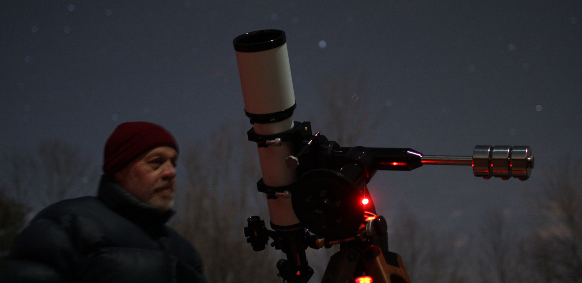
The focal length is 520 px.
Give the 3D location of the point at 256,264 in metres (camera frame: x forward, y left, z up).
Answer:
(11.64, 0.77, -2.77)

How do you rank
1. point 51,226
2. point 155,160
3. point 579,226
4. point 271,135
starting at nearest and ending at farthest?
point 51,226
point 155,160
point 271,135
point 579,226

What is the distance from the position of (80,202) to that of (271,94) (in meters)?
0.90

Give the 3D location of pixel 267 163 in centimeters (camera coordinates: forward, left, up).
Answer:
(235, 10, -10)

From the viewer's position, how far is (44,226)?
64.4 inches

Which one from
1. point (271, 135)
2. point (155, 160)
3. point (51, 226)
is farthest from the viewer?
point (271, 135)

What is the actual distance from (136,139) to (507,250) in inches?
455

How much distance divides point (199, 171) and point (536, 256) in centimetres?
761

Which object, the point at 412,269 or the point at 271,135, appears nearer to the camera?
the point at 271,135

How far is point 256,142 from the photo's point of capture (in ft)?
7.88

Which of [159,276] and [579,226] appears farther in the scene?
[579,226]

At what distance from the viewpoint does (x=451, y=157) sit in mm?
2057

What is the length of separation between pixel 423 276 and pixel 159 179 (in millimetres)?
11012

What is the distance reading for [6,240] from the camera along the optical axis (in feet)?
27.9

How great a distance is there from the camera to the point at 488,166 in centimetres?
193

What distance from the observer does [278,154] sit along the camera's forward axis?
2316 millimetres

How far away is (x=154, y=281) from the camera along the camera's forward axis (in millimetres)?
1700

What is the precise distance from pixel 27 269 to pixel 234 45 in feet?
3.93

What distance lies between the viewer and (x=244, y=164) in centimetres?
1064

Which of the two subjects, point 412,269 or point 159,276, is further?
point 412,269

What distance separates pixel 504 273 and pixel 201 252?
681 cm

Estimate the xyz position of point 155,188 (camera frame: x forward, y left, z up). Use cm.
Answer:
(188, 49, -17)

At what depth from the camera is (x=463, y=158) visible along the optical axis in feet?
6.61
